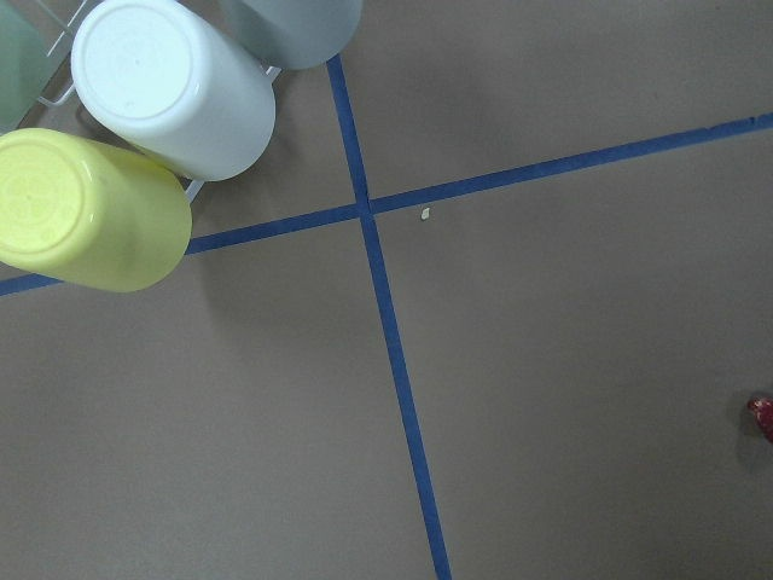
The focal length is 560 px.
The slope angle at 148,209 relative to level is 85°.
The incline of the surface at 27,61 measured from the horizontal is 81°.
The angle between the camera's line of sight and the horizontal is 89°.
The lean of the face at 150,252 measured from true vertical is 7°.
